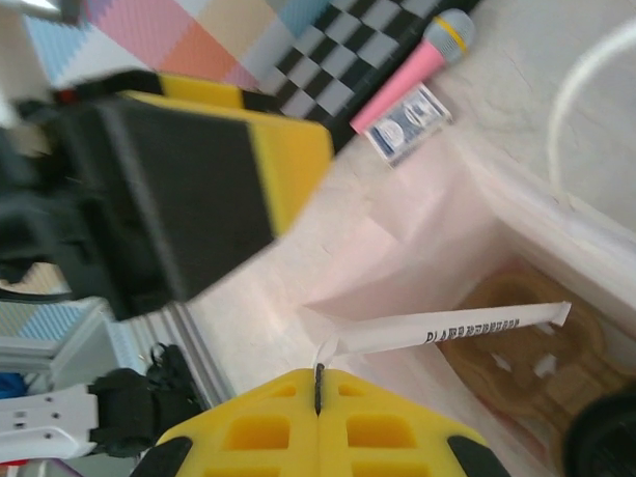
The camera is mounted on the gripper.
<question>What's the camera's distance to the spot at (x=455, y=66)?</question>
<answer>499 millimeters.</answer>
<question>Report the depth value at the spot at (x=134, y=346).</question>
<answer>643 millimeters.</answer>
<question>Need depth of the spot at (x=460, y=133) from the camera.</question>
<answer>470 millimeters.</answer>
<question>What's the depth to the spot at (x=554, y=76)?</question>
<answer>433 millimeters.</answer>
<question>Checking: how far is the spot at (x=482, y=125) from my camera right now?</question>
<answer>458 millimeters.</answer>
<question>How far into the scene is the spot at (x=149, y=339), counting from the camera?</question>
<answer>629 millimeters.</answer>
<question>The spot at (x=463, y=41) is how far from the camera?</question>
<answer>465 millimeters.</answer>
